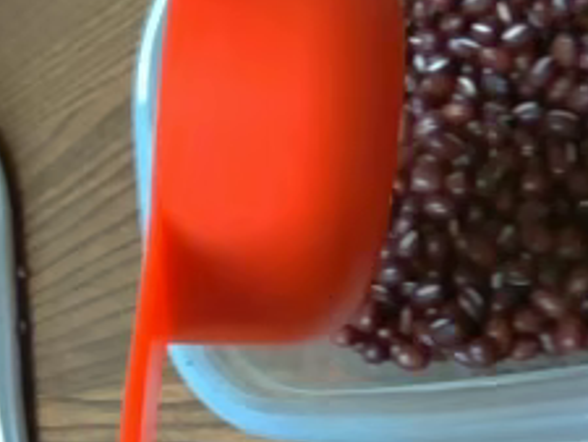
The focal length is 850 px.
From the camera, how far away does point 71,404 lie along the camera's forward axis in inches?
13.32

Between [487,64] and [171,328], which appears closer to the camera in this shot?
[171,328]

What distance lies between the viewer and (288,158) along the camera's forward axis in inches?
4.01

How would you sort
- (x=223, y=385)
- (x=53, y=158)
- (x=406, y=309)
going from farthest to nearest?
(x=53, y=158) > (x=406, y=309) > (x=223, y=385)

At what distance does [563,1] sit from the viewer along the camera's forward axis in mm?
179

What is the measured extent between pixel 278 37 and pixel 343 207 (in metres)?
0.022

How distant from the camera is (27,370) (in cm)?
36.5

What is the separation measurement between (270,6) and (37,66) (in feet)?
0.990

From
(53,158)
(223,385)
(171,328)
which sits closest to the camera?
(171,328)

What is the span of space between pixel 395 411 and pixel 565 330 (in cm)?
4.9

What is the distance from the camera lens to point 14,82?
15.56 inches

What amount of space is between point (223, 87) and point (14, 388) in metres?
0.286

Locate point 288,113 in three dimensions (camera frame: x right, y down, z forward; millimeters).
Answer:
(-1, -13, 102)

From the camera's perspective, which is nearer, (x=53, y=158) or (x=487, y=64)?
(x=487, y=64)

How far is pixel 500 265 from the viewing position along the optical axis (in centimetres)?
18.6

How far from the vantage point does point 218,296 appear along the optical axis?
10.4cm

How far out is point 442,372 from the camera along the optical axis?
19.7cm

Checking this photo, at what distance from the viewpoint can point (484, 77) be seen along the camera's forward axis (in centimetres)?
18.9

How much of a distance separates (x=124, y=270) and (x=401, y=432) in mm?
196

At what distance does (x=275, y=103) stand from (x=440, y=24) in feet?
0.330

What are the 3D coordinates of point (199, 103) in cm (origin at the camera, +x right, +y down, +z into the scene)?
(-1.1, -1.4, 10.1)

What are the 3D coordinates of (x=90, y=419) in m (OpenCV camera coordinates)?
(-0.082, 0.079, 0.329)
